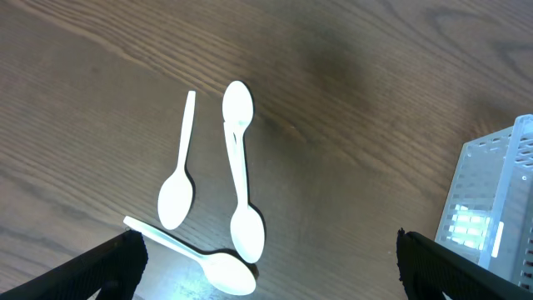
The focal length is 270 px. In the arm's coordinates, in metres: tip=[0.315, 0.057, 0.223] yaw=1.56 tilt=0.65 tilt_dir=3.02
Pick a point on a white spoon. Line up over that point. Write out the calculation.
White spoon: at (228, 274)
Spot straight below the gripper: (250, 216)
Error right in the picture: about -0.024 m
Error up in the picture: about -0.066 m
Picture right, in the arm's axes = (cos(yaw), sin(yaw)) = (cos(1.56), sin(1.56)) = (0.011, 1.000)
Picture up, in the arm's axes = (-sin(yaw), cos(yaw)) = (-1.000, 0.011)
Move = error right * picture right + error up * picture up = -0.024 * (0.011, 1.000) + (-0.066) * (-1.000, 0.011) = (0.066, -0.025) m
Target = tip + move = (0.315, 0.057) + (0.066, -0.025) = (0.381, 0.032) m
Length of the move = sqrt(0.066^2 + (-0.025)^2) = 0.071 m
Already lined up (within 0.02 m)? 0.071 >= 0.02, so no
